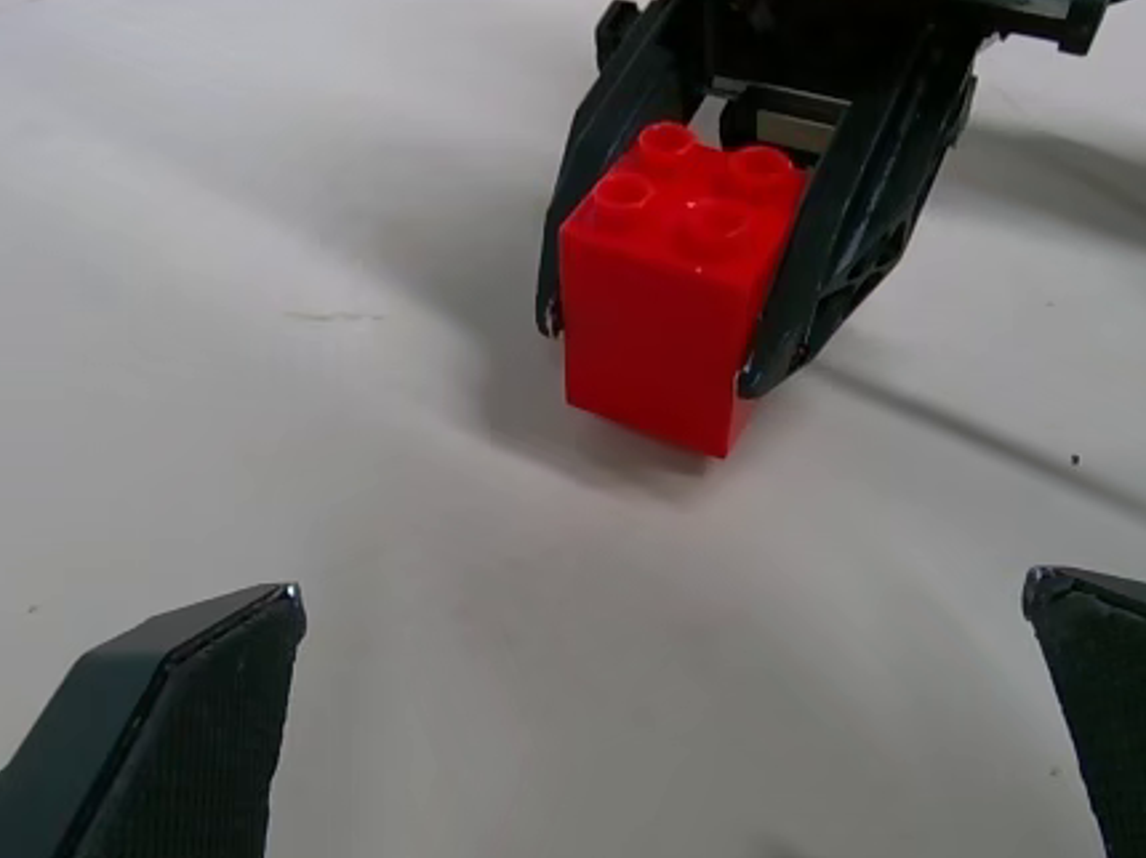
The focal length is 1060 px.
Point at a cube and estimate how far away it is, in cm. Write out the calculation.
Pixel: (678, 278)
Endpoints: (623, 425), (700, 142)
Span in the image = √((700 - 623)² + (425 - 142)²) = 293 px
Actual span ≈ 4.7 cm
Distance from the camera = focal length · actual span / span in the image = 1060 · 4.7 / 293 = 17.0 cm
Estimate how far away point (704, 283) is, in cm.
15.5
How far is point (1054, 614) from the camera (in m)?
0.10
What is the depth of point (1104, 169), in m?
0.28
